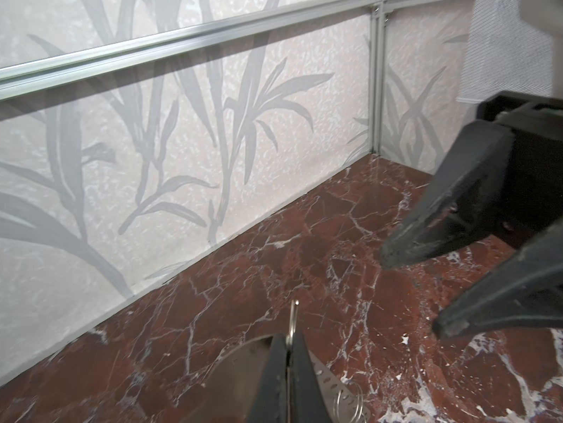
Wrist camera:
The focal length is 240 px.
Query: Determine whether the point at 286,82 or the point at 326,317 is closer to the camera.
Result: The point at 326,317
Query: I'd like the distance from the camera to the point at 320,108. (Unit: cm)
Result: About 64.9 cm
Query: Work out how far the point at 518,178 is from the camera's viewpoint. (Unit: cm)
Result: About 11.1 cm
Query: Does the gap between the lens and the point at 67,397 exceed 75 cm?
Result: No
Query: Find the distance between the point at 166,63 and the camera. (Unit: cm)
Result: About 42.1 cm
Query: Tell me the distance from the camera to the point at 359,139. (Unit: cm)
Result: About 78.2 cm
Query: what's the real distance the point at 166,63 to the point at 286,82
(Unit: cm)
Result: About 26.0 cm
